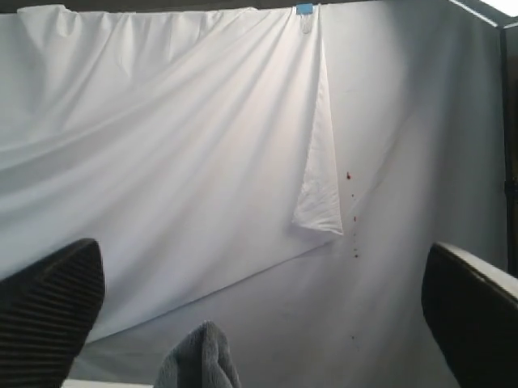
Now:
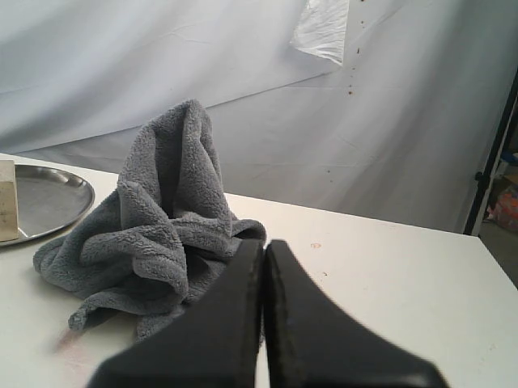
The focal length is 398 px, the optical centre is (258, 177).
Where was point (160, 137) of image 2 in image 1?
[181, 364]
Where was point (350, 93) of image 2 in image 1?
[356, 256]
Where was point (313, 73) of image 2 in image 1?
[318, 244]
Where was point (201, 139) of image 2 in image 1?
[219, 360]
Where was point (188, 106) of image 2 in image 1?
[204, 329]
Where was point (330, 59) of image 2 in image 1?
[331, 231]
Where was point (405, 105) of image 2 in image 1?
[411, 261]
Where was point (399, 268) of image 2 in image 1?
out of view
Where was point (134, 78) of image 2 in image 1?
[154, 271]
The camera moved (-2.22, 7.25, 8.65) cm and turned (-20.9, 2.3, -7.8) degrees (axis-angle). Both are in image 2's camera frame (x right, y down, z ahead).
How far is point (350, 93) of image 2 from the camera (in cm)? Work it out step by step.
In image 1: (356, 256)
Lens distortion: small
Corrected for the turn = (356, 256) rotated by (20.9, -2.3, 7.8) degrees = (337, 121)
Parallax in y = 121 − 93 = 28 px
Pixels from centre = 121 − 177 = -56 px
Depth = (focal length × move down − pixels from centre × move ahead) ÷ parallax = (398 × 7.25 − (-56) × 8.65) ÷ 28 = (2885.5 − (-484.4)) ÷ 28 = 3369.9 ÷ 28 = 120.4 cm
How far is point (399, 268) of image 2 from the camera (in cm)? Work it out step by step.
In image 1: out of view, so can't triangulate
Estimated depth ≈ 56.1 cm
